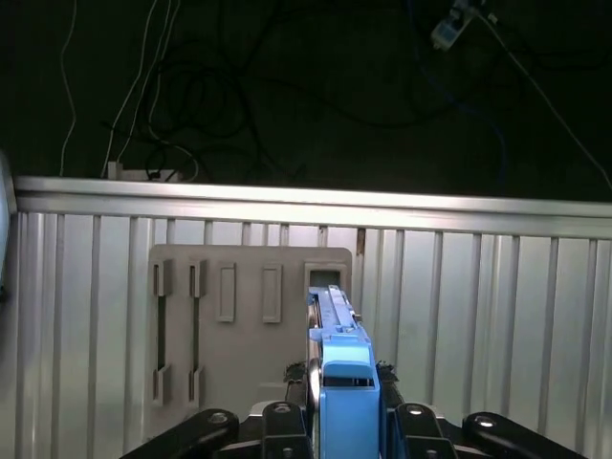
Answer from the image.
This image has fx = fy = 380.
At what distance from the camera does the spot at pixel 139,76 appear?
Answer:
123.3 centimeters
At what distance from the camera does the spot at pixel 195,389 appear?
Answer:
36.7 centimeters
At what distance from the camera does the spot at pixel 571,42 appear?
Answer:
117.9 centimeters
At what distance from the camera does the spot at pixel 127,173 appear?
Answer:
122.3 centimeters
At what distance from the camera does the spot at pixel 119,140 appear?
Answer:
124.1 centimeters
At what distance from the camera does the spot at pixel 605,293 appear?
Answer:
38.7 centimeters
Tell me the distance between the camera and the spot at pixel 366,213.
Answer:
39.2 centimeters
